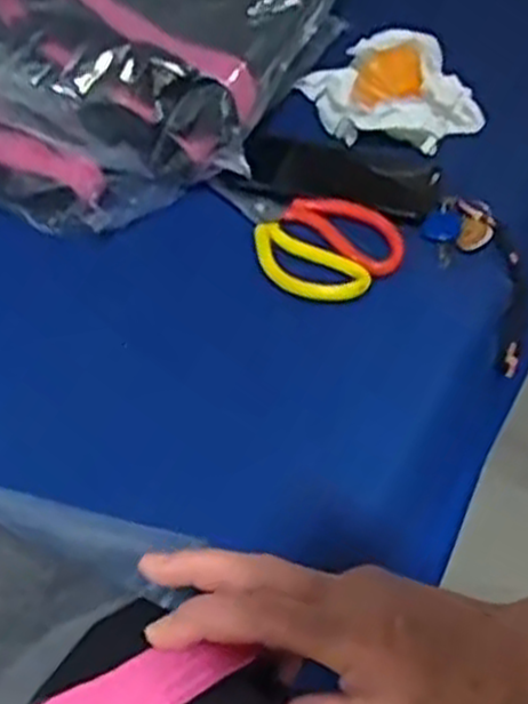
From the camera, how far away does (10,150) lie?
0.74 meters

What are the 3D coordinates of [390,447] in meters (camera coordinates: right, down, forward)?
(0.126, 0.098, 0.895)

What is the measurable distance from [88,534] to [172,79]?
1.297ft

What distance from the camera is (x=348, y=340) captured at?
0.83 meters

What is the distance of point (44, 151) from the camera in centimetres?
73.2

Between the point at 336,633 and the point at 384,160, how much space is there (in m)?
0.55

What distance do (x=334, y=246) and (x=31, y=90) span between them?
26.0 centimetres

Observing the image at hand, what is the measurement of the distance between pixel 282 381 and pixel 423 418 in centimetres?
14.0

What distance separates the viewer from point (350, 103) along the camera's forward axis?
83.8 centimetres

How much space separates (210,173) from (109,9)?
0.484 ft

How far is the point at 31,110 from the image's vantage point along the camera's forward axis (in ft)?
2.40

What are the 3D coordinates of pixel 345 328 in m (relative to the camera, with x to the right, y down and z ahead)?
(0.072, -0.017, 0.814)

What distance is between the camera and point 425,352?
0.81 m

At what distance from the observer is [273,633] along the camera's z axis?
0.35 metres

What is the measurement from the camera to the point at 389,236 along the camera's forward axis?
73.6 centimetres

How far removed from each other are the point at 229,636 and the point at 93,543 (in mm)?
122

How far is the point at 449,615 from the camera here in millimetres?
383

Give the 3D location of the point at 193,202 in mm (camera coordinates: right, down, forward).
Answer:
(-60, -121, 795)
